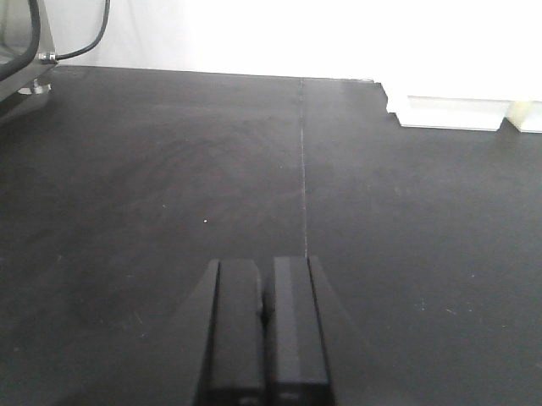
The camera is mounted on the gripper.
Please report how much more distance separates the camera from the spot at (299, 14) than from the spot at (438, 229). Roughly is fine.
33 cm
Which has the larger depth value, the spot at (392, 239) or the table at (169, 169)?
the table at (169, 169)
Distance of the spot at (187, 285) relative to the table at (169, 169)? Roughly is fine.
18 cm
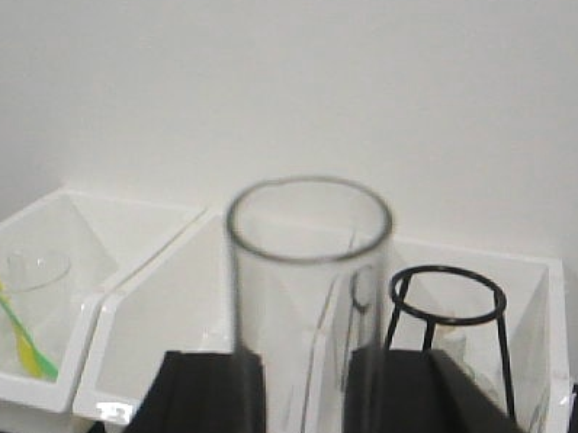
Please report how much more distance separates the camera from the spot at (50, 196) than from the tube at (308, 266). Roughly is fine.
60 cm
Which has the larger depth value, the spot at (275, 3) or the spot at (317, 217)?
the spot at (275, 3)
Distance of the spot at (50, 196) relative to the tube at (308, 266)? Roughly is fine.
64 cm
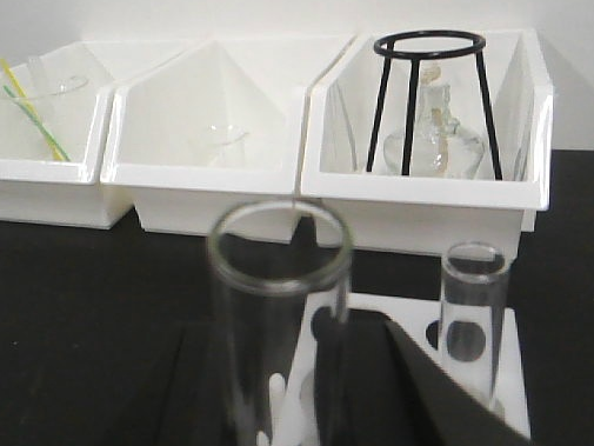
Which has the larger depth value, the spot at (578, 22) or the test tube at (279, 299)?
the spot at (578, 22)
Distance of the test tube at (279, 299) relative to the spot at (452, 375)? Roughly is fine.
11 cm
